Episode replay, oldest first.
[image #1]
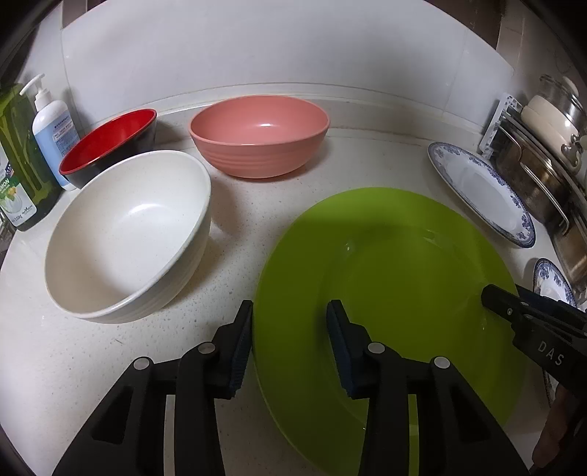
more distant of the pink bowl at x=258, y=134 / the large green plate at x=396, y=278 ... The pink bowl.
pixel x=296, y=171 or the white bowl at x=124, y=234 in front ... The white bowl at x=124, y=234.
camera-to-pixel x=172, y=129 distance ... 220 mm.
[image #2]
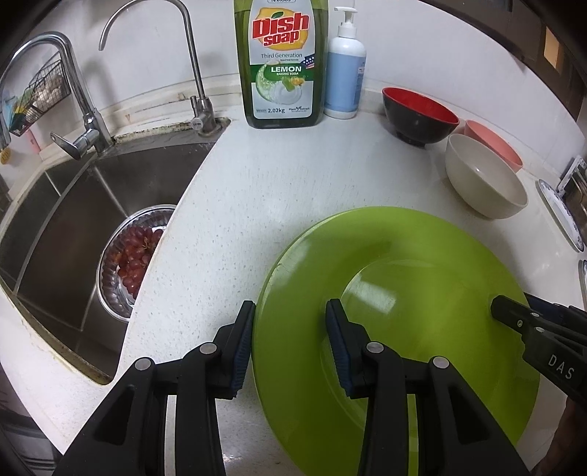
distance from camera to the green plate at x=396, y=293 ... 134 mm.
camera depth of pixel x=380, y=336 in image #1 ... 114 mm.
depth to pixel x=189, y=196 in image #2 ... 195 mm.
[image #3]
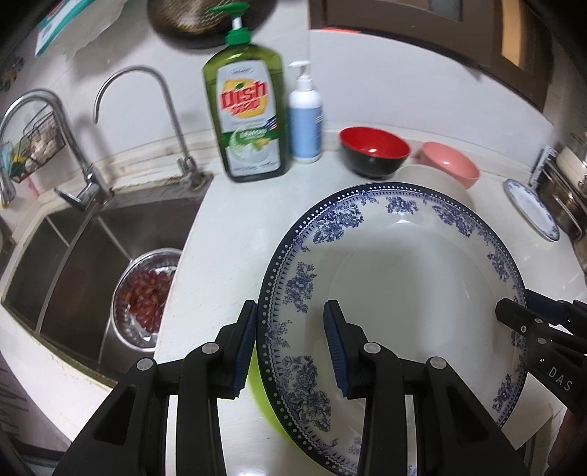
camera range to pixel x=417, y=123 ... 336 mm.
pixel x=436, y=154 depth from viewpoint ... 335 mm.
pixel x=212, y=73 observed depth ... 199 mm.
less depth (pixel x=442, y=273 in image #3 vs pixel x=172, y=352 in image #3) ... Pixel x=442, y=273 in image #3.
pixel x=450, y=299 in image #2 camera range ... 129 mm.
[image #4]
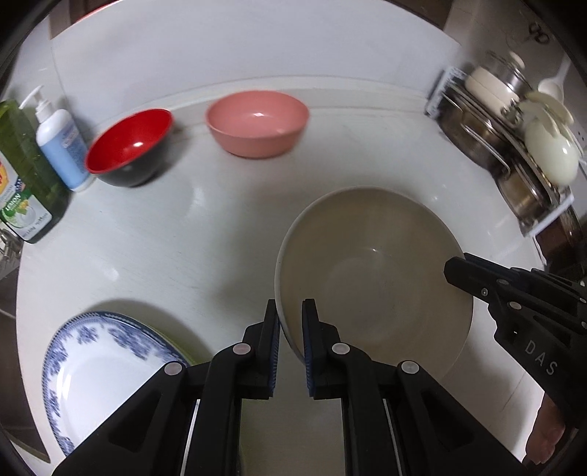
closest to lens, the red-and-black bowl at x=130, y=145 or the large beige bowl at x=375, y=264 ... The large beige bowl.
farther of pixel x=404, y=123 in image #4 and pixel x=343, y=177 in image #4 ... Pixel x=404, y=123 in image #4.
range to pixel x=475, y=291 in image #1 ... 127 mm.
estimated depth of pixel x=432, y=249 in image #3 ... 150 mm.
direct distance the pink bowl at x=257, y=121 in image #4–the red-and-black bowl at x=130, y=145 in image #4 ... 170 mm.
